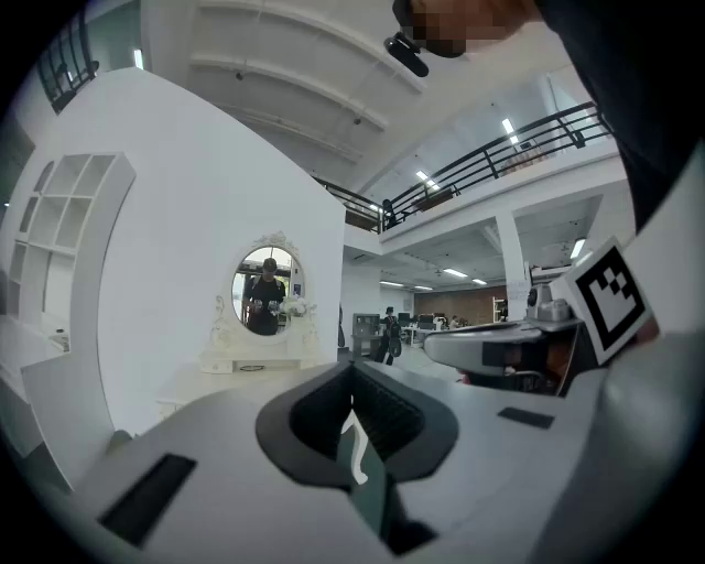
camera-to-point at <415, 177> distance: 461 cm
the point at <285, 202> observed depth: 106 cm
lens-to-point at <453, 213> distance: 198 cm
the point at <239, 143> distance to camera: 90 cm
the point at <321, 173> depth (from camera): 493 cm
